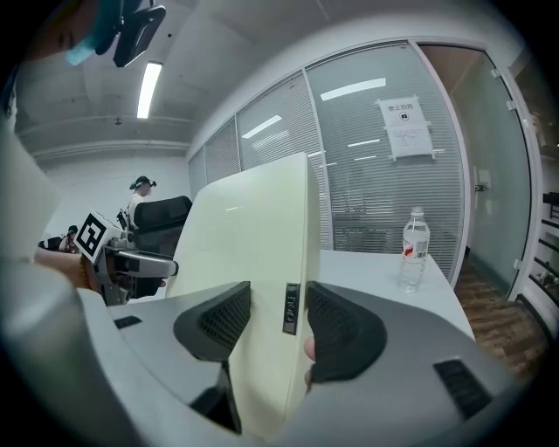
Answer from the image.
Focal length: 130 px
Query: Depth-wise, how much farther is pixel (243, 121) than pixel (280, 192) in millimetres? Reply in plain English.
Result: Roughly 1397 mm farther from the camera.
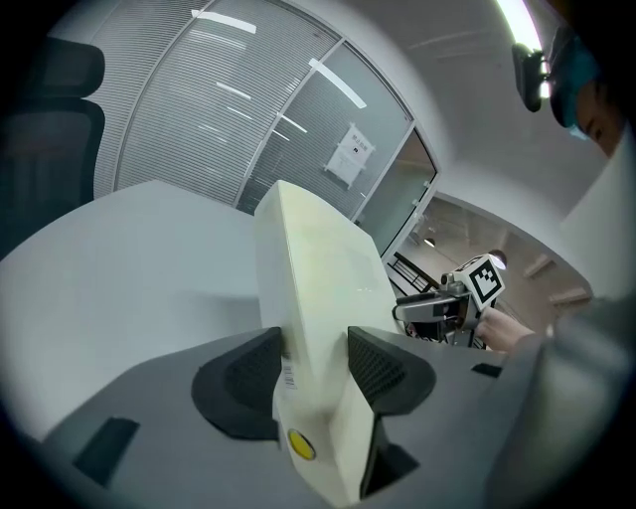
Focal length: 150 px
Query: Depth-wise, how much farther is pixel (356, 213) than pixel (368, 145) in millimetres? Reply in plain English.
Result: Roughly 360 mm farther from the camera.
